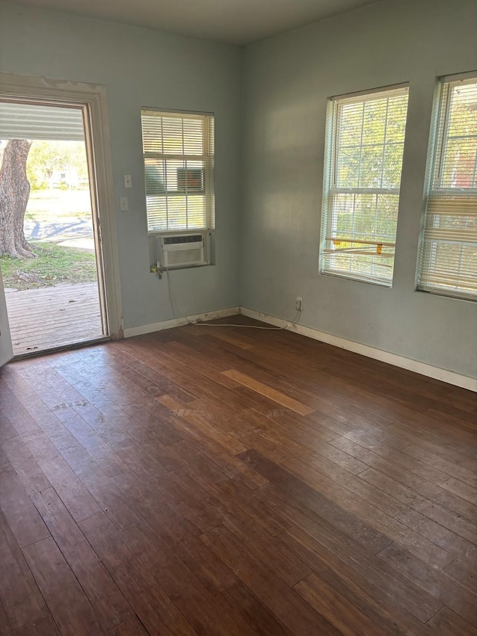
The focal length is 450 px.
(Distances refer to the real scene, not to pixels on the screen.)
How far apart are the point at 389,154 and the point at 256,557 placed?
115 inches

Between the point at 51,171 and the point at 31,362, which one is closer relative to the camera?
the point at 31,362

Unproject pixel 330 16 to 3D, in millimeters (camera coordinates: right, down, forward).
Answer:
(721, -2373, 3580)

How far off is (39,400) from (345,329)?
2.52 metres

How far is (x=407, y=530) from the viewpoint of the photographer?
192 cm

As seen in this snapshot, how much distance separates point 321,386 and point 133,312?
1986 mm

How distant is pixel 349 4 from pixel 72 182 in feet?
20.4

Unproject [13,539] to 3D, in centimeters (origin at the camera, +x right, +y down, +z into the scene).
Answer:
(-93, 91, 187)

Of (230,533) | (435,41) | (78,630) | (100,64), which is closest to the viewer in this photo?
(78,630)

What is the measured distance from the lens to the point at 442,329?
10.8 feet

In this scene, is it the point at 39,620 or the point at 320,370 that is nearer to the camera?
the point at 39,620

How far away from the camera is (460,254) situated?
124 inches

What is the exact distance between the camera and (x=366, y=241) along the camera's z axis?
3719 mm

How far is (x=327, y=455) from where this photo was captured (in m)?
2.45

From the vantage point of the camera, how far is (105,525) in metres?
1.95

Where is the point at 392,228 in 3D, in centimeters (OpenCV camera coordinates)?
(119, -69, 352)

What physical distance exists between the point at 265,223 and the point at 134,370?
2.03m

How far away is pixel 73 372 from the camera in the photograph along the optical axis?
3.53m

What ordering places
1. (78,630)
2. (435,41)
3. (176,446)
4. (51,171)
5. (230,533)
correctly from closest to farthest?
(78,630), (230,533), (176,446), (435,41), (51,171)

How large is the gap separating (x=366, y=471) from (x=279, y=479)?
0.46 meters

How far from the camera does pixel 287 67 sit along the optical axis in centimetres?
405

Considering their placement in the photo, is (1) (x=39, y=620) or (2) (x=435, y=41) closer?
(1) (x=39, y=620)

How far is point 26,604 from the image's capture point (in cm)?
158
